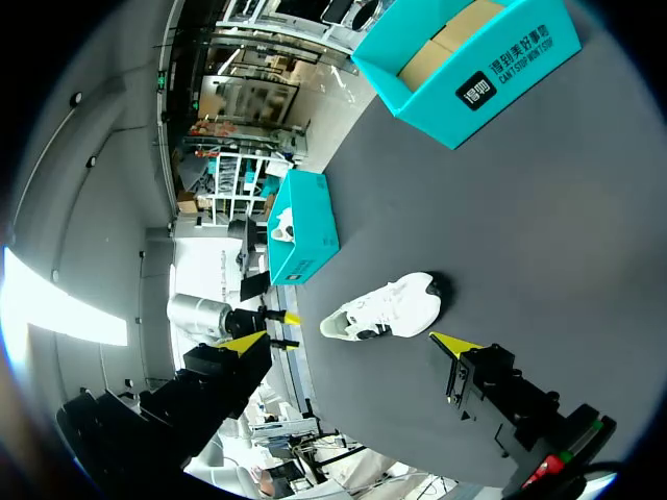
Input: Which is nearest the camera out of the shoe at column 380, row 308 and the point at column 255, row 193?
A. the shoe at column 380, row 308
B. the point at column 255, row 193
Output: A. the shoe at column 380, row 308
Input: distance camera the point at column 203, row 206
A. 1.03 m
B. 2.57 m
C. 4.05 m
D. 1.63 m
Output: C. 4.05 m
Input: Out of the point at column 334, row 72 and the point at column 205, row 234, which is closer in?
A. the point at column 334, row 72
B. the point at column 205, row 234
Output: A. the point at column 334, row 72
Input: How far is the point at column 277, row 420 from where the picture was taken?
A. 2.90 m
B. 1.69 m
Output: A. 2.90 m
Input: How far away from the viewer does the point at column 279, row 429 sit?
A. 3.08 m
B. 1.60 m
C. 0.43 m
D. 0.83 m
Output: B. 1.60 m
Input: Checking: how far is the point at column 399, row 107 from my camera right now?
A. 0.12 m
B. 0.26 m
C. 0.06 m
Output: B. 0.26 m
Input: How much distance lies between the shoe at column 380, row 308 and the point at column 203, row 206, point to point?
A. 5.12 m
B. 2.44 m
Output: A. 5.12 m
